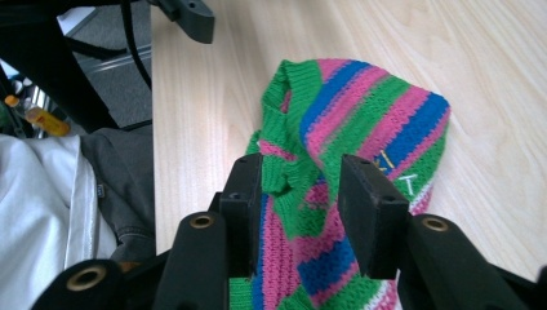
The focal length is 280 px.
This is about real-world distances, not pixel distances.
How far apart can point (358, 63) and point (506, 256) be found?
147mm

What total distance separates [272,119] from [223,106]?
6.2cm

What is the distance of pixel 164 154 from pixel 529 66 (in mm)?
288

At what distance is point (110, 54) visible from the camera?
1.249m

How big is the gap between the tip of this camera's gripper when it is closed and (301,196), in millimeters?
62

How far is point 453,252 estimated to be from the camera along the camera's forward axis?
5.6cm

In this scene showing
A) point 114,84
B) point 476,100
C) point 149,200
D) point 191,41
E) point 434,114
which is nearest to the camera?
point 434,114

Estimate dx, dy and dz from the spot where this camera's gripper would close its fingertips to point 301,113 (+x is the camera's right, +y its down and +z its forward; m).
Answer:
(0.009, -0.034, 0.070)

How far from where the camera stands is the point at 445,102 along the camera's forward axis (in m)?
0.183

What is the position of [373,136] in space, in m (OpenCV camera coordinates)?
(0.061, -0.011, 0.172)

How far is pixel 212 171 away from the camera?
0.213m

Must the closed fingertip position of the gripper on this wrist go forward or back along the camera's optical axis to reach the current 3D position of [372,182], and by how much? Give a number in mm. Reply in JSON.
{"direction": "back", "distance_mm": 34}

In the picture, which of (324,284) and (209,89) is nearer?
(324,284)

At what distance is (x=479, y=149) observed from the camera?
188 mm

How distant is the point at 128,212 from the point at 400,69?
0.306 metres

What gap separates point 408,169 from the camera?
0.162 metres

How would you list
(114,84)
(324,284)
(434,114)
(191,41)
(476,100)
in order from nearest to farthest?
(324,284)
(434,114)
(476,100)
(191,41)
(114,84)

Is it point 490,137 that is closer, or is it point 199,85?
point 490,137

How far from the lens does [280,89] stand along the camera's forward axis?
21.2 cm

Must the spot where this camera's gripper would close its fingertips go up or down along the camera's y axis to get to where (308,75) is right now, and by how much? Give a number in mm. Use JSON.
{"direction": "up", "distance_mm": 62}

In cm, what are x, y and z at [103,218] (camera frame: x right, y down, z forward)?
(-18.7, 7.1, 30.8)

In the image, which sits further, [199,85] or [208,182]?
[199,85]

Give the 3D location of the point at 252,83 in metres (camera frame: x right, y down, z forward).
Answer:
(-0.018, -0.062, 0.244)

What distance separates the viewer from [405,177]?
16.1 centimetres

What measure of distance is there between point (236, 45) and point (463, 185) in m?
0.219

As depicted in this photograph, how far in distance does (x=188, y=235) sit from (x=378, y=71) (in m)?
0.175

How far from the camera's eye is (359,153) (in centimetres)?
16.8
